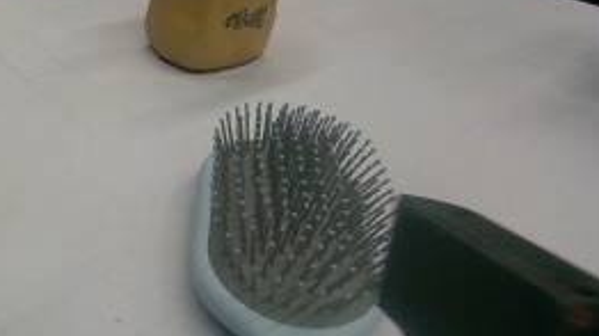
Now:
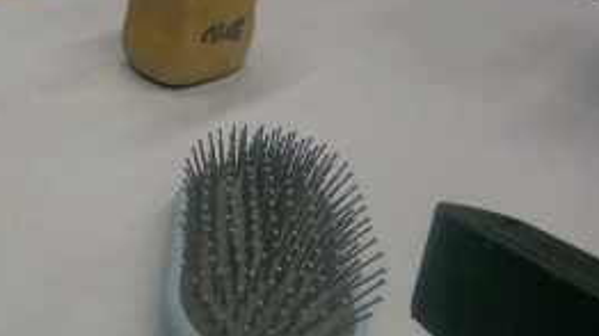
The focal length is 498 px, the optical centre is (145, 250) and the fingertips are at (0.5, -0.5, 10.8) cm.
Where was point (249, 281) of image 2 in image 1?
[278, 239]
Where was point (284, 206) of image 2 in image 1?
[312, 172]
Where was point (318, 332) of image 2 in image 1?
[347, 287]
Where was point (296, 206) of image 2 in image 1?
[323, 173]
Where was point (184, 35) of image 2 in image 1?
[208, 20]
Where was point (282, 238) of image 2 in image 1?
[310, 200]
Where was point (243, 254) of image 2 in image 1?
[272, 214]
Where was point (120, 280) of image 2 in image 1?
[146, 243]
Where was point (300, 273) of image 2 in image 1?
[329, 231]
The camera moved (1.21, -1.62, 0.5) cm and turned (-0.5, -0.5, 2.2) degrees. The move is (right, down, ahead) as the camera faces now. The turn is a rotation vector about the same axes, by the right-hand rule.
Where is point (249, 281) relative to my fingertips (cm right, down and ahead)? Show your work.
Same point in image 1: (278, 239)
Lens distortion: small
With the camera's turn undone = (278, 239) rotated by (0.5, 0.5, -2.2) degrees = (282, 229)
Parallax in y = 229 - 281 = -52 px
Pixels from centre = 229 - 250 = -21 px
Depth = (focal length · move down - pixels from centre · move ahead) / parallax = (498 · (-1.62) - (-21) · 0.5) / (-52) = (-806.76 - (-10.5)) / (-52) = -796.26 / (-52) = 15.3 cm
Right of the camera = (x - centre x) · depth / focal length = (249 - 145) · 15.3 / 498 = 3.2 cm
Down from the camera = (y - centre y) · depth / focal length = (281 - 250) · 15.3 / 498 = 1.0 cm
From the fingertips = (right, down, depth) - fingertips = (3.2, 1.0, 15.3) - (0.5, -0.5, 10.8) = (2.7, 1.5, 4.5) cm
If I closed now, would that point be between the fingertips? no
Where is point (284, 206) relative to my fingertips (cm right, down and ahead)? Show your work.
Same point in image 1: (312, 172)
Lens distortion: small
With the camera's turn undone = (312, 172) rotated by (0.5, 0.5, -2.2) degrees = (314, 161)
Parallax in y = 161 - 206 = -45 px
Pixels from centre = 161 - 250 = -89 px
Depth = (focal length · move down - pixels from centre · move ahead) / parallax = (498 · (-1.62) - (-89) · 0.5) / (-45) = (-806.76 - (-44.5)) / (-45) = -762.26 / (-45) = 16.9 cm
Right of the camera = (x - centre x) · depth / focal length = (284 - 145) · 16.9 / 498 = 4.7 cm
Down from the camera = (y - centre y) · depth / focal length = (206 - 250) · 16.9 / 498 = -1.5 cm
From the fingertips = (right, down, depth) - fingertips = (4.7, -1.5, 16.9) - (0.5, -0.5, 10.8) = (4.2, -1.0, 6.1) cm
If I closed now, would that point be between the fingertips? no
